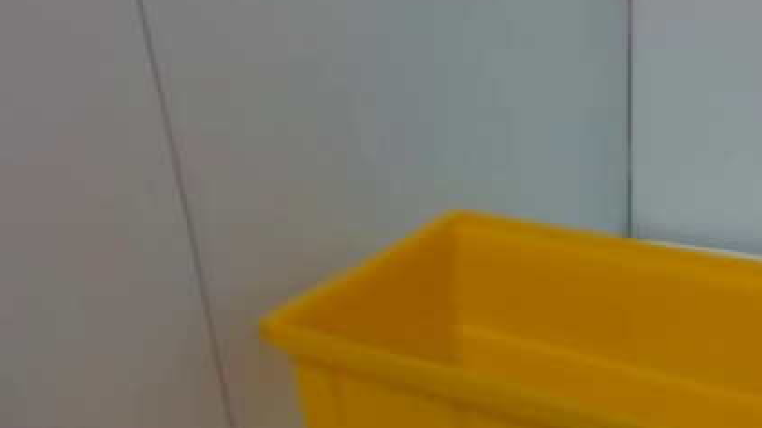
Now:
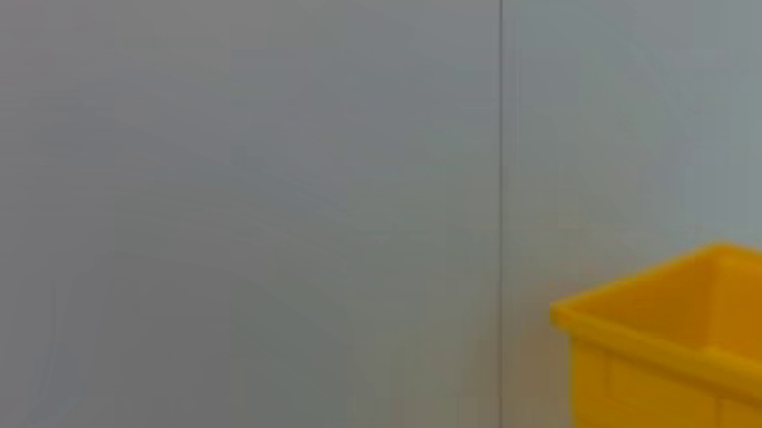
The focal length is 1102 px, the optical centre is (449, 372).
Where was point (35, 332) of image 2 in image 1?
out of view
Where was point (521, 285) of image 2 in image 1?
[233, 291]
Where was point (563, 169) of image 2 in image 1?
[260, 149]
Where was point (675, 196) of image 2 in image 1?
[405, 158]
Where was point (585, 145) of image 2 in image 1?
[283, 117]
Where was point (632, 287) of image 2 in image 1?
[358, 280]
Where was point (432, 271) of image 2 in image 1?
[109, 296]
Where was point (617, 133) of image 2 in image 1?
[321, 97]
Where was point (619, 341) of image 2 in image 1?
[341, 356]
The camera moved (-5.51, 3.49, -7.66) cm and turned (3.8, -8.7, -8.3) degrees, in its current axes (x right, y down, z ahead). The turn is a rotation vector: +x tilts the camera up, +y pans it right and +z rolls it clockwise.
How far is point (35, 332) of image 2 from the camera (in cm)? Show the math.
In image 1: out of view, so can't triangulate
Depth ≈ 40.5 cm
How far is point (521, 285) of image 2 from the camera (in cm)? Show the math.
In image 1: (233, 291)
Lens distortion: small
Without the rotation = (233, 291) rotated by (-3.8, 8.7, 8.3) degrees = (411, 347)
Parallax in x = 411 - 521 = -110 px
Pixels from centre = 411 - 449 = -38 px
Depth = (focal length × move right - pixels from centre × move ahead) / parallax = (1102 × (-5.51) - (-38) × (-7.66)) / (-110) = (-6072.02 - 291.08) / (-110) = -6363.1 / (-110) = 57.8 cm
